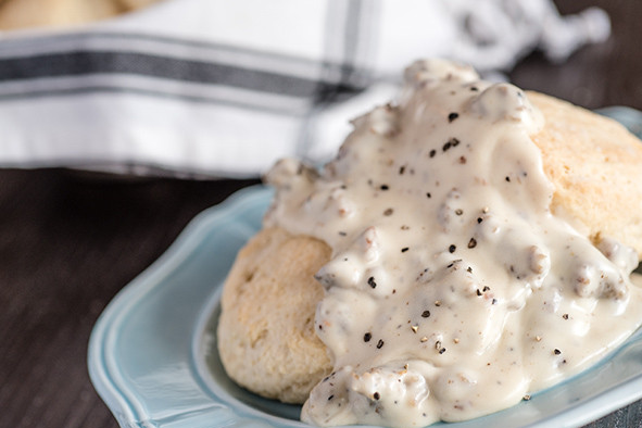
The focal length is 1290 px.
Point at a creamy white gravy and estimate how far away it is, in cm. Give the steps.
Location: (449, 259)
Opposite edges: (406, 73), (504, 405)
Apparent size = √((504 − 406)² + (405 − 73)²) = 346 px
Real size ≈ 10.5 cm
Distance from the camera = focal length × real size ÷ apparent size = 1290 × 10.5 ÷ 346 = 39.1 cm
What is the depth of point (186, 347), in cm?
45.2
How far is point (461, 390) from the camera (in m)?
0.367
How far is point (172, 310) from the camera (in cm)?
47.4
